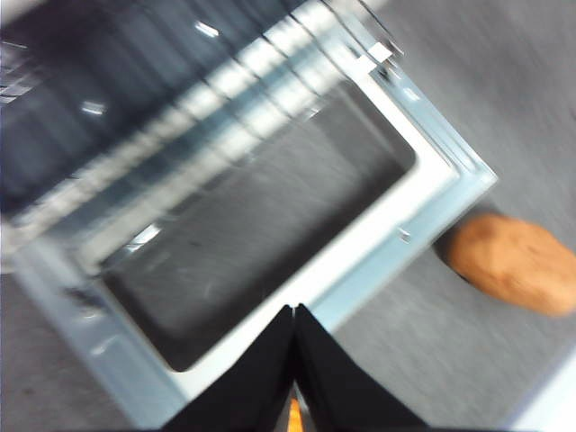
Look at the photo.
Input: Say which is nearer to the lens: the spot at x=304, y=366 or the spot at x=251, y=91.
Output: spot at x=304, y=366
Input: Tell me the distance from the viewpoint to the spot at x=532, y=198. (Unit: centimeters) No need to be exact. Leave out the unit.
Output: 35
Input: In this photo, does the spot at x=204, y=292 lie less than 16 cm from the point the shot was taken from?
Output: No.
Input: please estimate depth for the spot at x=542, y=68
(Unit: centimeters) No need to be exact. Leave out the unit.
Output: 37
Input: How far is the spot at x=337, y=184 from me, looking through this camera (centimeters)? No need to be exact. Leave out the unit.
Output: 33
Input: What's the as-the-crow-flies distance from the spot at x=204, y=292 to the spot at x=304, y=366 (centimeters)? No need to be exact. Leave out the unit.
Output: 22
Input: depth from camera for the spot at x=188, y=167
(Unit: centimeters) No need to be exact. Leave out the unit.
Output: 32
